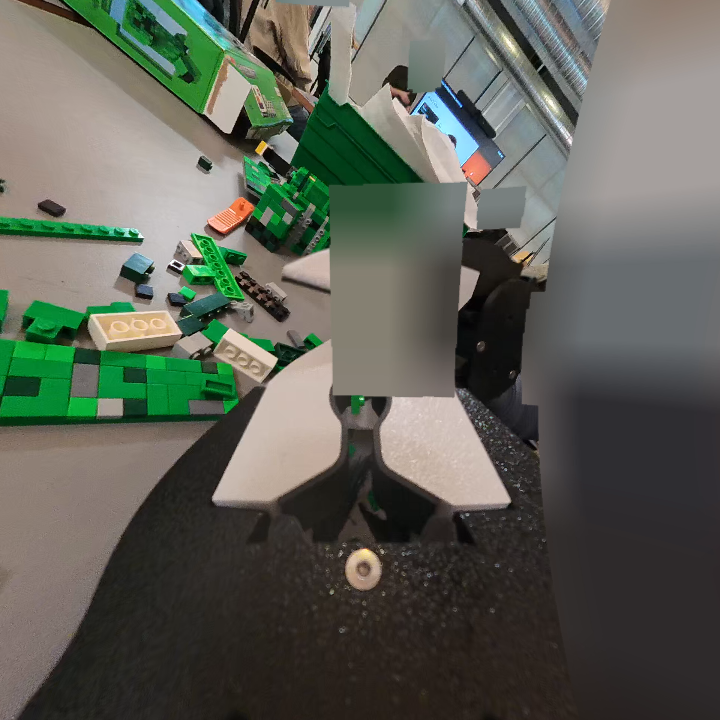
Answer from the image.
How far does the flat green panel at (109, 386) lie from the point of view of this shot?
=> The depth is 123 mm.
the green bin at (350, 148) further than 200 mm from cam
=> yes
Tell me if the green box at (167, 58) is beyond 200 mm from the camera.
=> yes
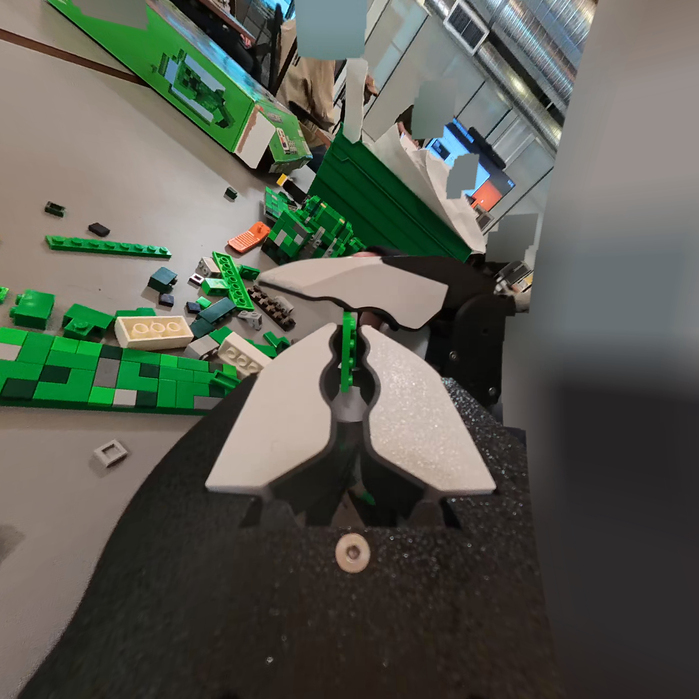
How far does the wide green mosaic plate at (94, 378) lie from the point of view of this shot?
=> The depth is 127 mm.
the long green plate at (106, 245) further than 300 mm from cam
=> no
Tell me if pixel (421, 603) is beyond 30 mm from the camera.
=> yes
